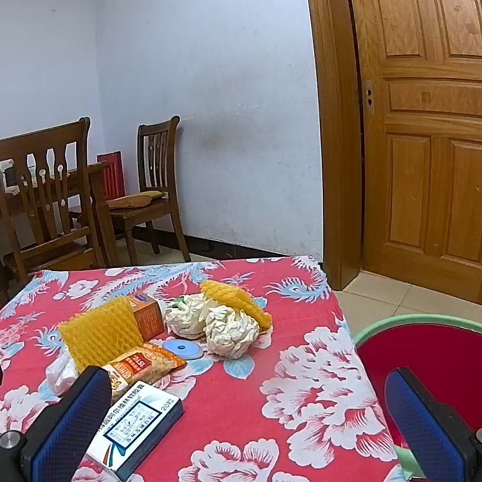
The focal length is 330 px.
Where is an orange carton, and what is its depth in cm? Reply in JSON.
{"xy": [146, 307], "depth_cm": 36.6}
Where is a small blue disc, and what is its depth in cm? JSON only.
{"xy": [184, 348], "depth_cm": 35.3}
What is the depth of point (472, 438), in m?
0.064
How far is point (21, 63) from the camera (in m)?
1.665
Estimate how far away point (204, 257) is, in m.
2.109
